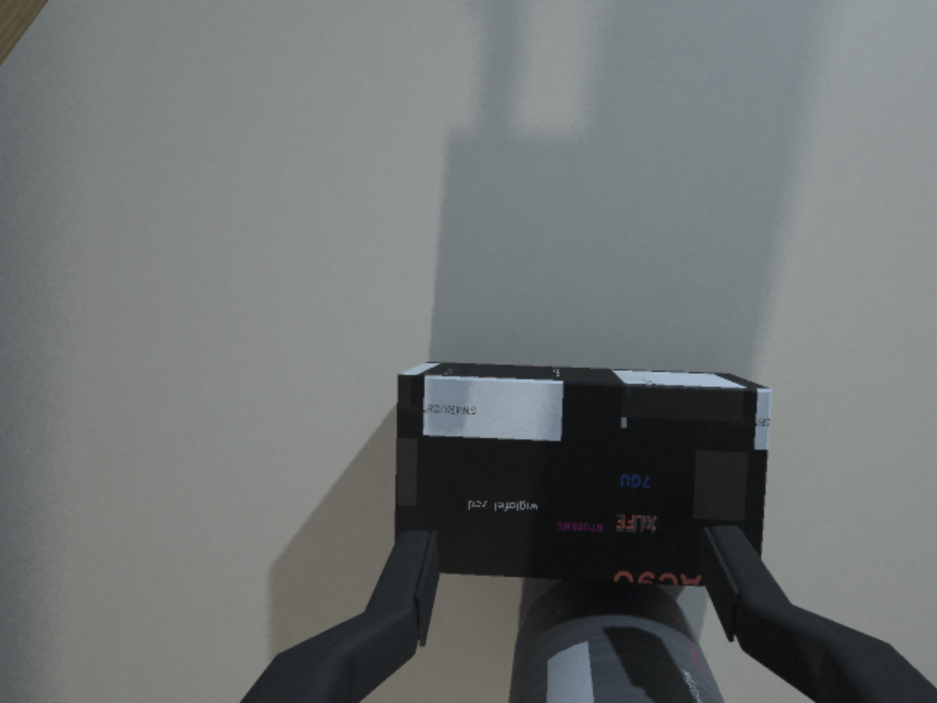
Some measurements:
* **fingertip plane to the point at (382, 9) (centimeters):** 10.3
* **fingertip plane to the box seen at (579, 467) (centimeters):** 2.2
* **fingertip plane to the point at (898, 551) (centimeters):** 5.1
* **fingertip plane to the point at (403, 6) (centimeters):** 10.3
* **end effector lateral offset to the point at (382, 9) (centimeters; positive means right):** -6.1
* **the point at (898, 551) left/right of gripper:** right
